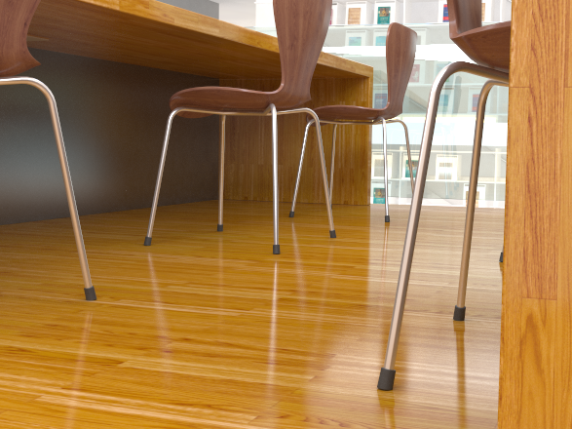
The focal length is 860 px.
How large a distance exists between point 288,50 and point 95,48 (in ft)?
2.85

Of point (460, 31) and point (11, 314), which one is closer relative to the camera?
point (460, 31)

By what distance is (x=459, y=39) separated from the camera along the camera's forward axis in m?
0.95

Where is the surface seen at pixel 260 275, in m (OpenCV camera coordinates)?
(-0.05, 0.12, 1.76)

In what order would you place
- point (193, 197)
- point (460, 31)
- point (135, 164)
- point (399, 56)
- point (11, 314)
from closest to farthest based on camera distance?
point (460, 31), point (11, 314), point (399, 56), point (135, 164), point (193, 197)

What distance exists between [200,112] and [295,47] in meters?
0.37

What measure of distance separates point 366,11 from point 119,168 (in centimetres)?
715

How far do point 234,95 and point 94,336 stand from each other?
1062 mm

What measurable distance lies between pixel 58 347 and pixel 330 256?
3.30 feet

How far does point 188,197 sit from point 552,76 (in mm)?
3243

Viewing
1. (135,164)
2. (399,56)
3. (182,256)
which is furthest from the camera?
(135,164)

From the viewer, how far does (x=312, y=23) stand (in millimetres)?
2250

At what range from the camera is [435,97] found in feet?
3.14

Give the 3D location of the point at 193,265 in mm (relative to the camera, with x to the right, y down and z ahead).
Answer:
(-200, 111, 1883)

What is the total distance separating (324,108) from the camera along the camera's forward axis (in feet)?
10.1

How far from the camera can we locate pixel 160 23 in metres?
2.16

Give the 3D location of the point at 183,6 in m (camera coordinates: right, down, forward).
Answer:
(-1.42, -2.89, 12.09)

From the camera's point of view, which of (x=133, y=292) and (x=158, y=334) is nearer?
(x=158, y=334)

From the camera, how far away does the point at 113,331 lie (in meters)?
1.23

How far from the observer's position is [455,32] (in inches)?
38.9

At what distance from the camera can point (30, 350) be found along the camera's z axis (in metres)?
1.12

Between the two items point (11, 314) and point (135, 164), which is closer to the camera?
point (11, 314)

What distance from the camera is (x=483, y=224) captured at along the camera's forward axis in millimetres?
2938
